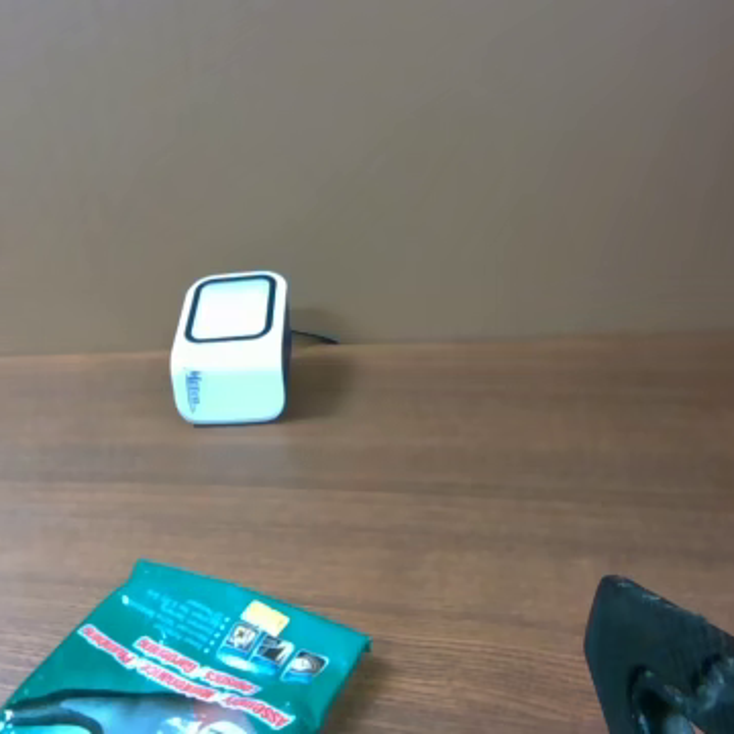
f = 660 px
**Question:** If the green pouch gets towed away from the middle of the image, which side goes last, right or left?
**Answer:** Right

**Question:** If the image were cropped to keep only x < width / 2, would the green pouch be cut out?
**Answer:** No

